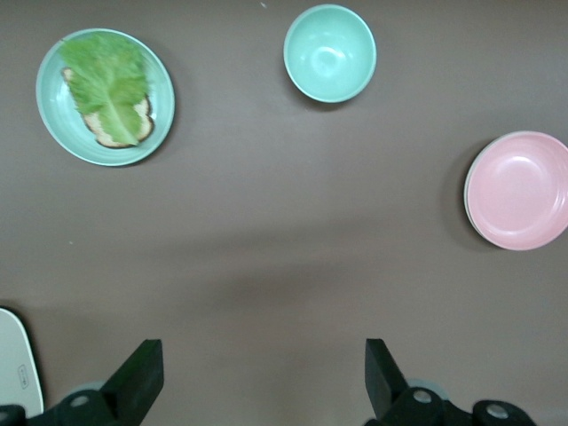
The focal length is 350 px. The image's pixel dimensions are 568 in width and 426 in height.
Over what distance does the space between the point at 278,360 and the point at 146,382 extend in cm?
52.6

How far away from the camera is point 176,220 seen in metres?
0.573

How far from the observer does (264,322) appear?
0.608 meters

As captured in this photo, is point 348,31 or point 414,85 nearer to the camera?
point 348,31

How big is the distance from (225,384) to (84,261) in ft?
1.079

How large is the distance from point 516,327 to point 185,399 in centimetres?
62.6

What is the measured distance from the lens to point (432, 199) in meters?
0.591

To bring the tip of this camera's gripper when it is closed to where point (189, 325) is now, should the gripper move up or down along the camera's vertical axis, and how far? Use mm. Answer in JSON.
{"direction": "down", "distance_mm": 128}

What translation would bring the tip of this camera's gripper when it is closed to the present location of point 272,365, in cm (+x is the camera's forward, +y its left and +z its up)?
(45.7, 1.6, -20.7)

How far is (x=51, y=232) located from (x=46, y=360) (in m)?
0.232

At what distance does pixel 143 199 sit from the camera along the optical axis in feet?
1.855

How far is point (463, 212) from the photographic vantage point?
1.960 feet

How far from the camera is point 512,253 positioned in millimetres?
614

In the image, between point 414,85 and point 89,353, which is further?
point 89,353

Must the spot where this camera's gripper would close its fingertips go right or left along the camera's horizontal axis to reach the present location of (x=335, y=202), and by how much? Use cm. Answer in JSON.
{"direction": "right", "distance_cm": 9.3}

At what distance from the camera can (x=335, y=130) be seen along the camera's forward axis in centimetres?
56.5

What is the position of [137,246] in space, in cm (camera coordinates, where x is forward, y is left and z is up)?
(57.7, 25.2, -4.9)

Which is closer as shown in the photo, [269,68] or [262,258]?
[269,68]

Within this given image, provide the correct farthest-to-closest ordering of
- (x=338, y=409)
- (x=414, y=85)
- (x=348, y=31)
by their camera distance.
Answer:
(x=338, y=409) > (x=414, y=85) > (x=348, y=31)

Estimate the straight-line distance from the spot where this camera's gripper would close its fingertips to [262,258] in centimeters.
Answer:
42.7

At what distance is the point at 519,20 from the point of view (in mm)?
553

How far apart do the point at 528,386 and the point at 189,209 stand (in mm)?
718

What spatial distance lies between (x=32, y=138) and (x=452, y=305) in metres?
0.767

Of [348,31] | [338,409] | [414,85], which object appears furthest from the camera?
[338,409]

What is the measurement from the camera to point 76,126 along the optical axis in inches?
21.09

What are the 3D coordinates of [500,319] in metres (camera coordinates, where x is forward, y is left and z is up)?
(0.633, -0.396, -0.191)

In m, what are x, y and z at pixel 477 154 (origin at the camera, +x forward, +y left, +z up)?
(0.583, -0.325, 0.106)
